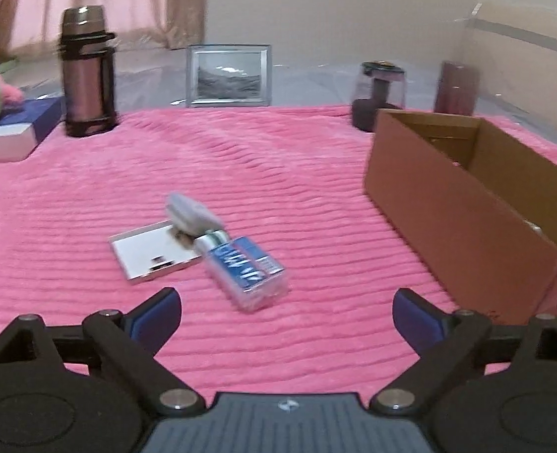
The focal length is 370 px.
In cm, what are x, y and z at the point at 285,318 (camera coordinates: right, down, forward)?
(0.6, 8.7, 34.5)

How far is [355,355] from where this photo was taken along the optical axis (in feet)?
1.020

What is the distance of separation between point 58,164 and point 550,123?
152.7 centimetres

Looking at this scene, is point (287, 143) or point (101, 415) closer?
point (101, 415)

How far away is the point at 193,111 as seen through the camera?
79.6 centimetres

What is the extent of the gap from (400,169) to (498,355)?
15.31 inches

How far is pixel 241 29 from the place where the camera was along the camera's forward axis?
1308 mm

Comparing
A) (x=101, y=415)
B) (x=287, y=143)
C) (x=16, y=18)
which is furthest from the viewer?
(x=16, y=18)

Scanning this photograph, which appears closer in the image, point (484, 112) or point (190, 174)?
point (190, 174)

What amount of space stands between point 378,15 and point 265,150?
116.7cm

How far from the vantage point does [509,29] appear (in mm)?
1213

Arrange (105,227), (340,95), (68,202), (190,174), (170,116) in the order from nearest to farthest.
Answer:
(105,227), (68,202), (190,174), (170,116), (340,95)

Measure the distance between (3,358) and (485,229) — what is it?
357 millimetres

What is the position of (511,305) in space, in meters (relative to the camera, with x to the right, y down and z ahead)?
(0.209, 0.075, 0.283)

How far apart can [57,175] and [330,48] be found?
1.253m

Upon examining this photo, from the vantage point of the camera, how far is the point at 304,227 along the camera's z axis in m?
0.476

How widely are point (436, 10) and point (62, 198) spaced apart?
1695mm

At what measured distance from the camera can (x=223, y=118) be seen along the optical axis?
2.526ft

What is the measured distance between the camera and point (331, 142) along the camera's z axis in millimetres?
710

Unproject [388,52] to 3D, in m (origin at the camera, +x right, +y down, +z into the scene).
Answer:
(0.494, -0.776, 1.483)

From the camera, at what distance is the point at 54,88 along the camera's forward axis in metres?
1.143

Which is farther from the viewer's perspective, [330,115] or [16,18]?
[16,18]

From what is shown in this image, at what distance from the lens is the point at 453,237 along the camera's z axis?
357 millimetres
